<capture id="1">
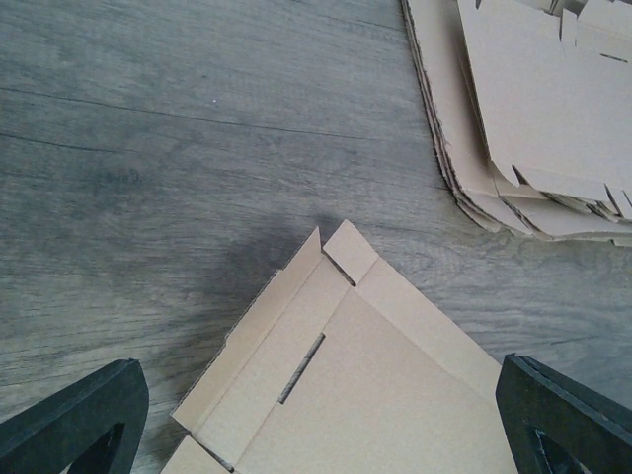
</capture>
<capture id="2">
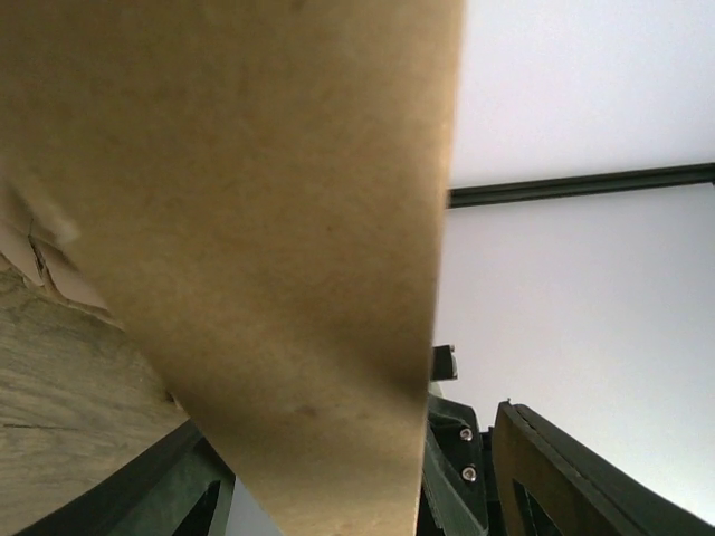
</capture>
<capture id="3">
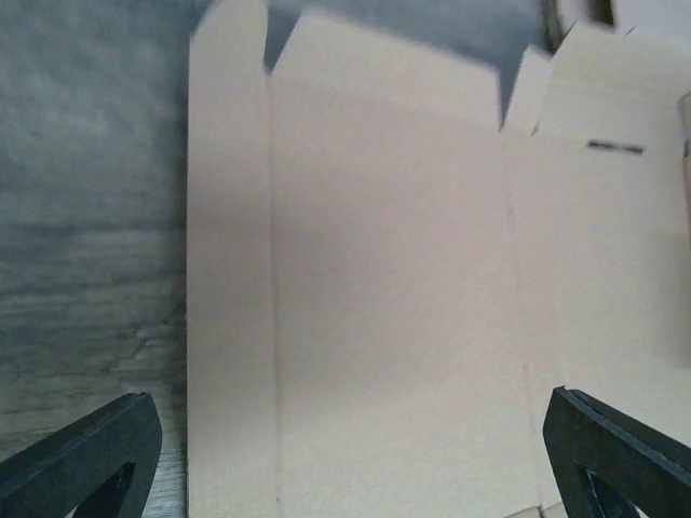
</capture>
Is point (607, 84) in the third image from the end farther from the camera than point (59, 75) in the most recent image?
Yes

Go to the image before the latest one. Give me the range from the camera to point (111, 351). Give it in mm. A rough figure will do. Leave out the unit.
433

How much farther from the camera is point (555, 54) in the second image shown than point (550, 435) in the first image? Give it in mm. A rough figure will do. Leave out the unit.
497

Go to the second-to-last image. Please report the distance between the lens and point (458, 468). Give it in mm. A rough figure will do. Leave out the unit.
216

